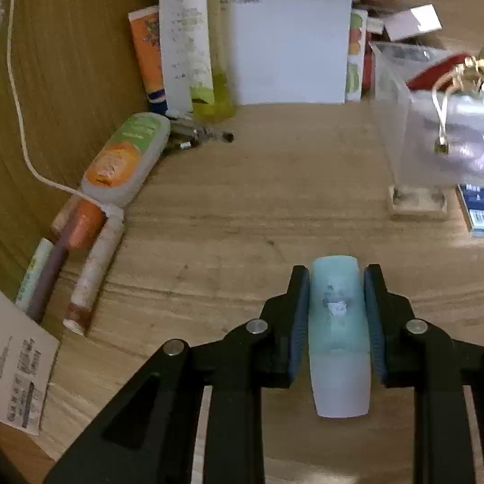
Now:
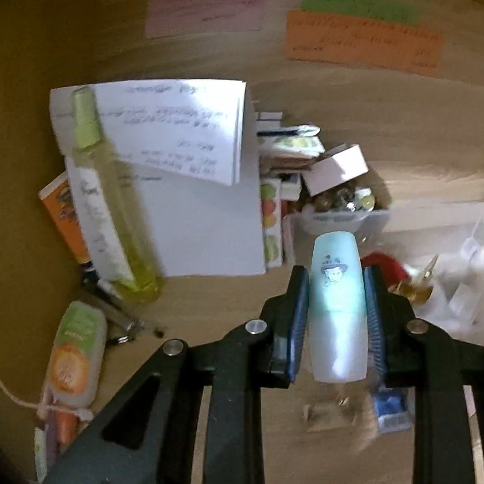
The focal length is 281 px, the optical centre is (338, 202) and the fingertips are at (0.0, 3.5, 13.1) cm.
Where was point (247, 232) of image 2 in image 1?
[334, 55]
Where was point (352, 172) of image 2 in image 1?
[427, 26]
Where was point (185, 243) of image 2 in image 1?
[268, 69]
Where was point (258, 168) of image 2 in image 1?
out of view
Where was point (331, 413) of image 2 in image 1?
[419, 196]
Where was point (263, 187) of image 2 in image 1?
[352, 16]
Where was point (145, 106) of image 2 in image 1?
out of view
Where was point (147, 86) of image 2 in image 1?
out of view
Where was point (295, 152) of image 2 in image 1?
out of view
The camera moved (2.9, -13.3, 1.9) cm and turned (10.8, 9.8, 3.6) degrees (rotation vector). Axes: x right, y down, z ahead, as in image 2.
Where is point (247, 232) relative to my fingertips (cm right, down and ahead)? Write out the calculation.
In image 1: (334, 55)
Lens distortion: too large to triangulate
Estimated depth ~ 26.9 cm
Right of the camera ~ -9.1 cm
Down from the camera ~ 3.0 cm
From the fingertips = (right, down, depth) - fingertips = (-9.1, 3.0, 26.9) - (0.0, 3.5, 13.1) = (-9.1, -0.5, 13.8) cm
Between the fingers? no
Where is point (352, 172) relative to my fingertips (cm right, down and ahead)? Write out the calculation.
In image 1: (427, 26)
Lens distortion: too large to triangulate
Estimated depth ~ 31.9 cm
Right of the camera = (x - centre x) * depth / focal length = (352 - 338) * 31.9 / 281 = 1.6 cm
Down from the camera = (y - centre y) * depth / focal length = (172 - 202) * 31.9 / 281 = -3.4 cm
From the fingertips = (right, down, depth) - fingertips = (1.6, -3.4, 31.9) - (0.0, 3.5, 13.1) = (1.6, -6.9, 18.8) cm
Between the fingers? no
